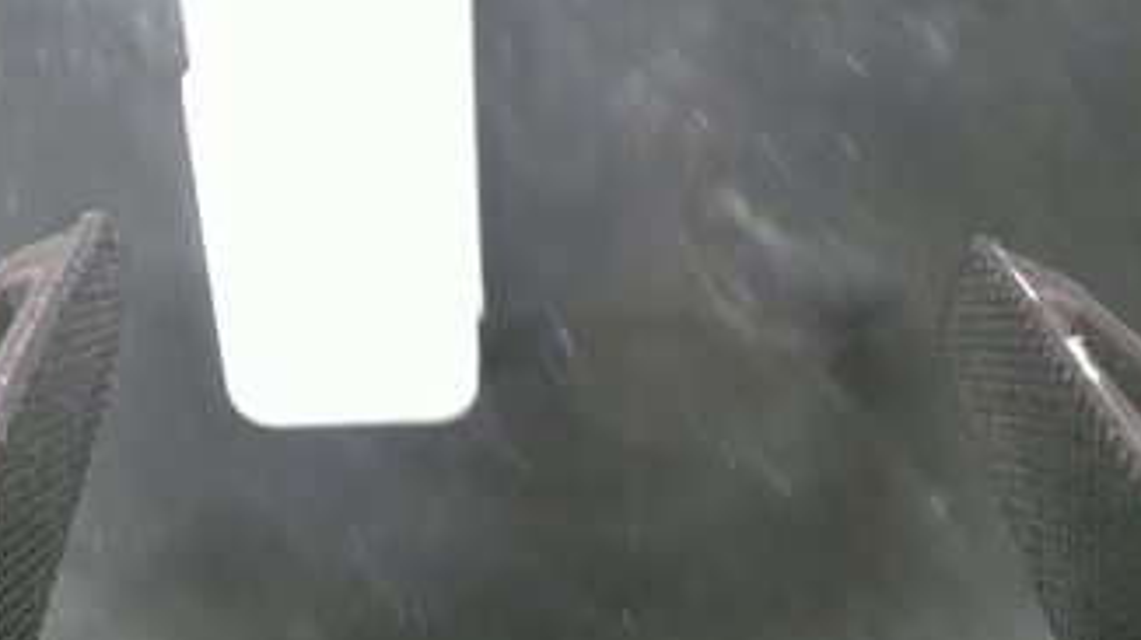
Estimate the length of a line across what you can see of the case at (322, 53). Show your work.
Actual size ≈ 3.7 cm
Edges: (187, 58), (474, 49)
Size in the image = √((474 − 187)² + (58 − 49)²) = 287 px
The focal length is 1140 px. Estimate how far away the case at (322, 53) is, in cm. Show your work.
Depth = focal length × actual size / size in the image = 1140 × 3.7 / 287 = 14.7 cm
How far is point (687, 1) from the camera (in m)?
0.15
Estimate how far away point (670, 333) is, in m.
0.17
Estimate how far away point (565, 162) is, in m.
0.16
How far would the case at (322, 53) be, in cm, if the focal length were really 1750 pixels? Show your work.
Depth = focal length × actual size / size in the image = 1750 × 3.7 / 287 = 22.6 cm
